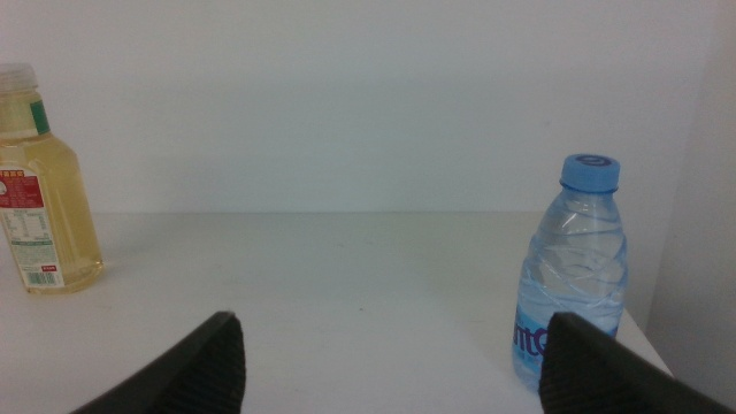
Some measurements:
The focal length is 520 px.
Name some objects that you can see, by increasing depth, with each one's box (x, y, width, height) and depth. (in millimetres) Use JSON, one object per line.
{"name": "clear plastic water bottle", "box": [512, 154, 116, 237], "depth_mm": 314}
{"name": "yellow oil bottle", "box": [0, 63, 103, 230], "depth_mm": 459}

